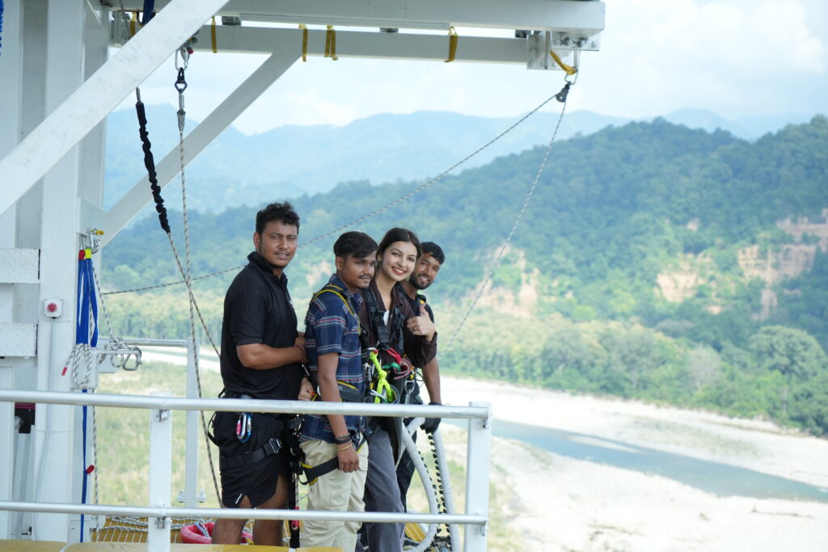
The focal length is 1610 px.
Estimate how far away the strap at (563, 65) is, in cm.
910.0
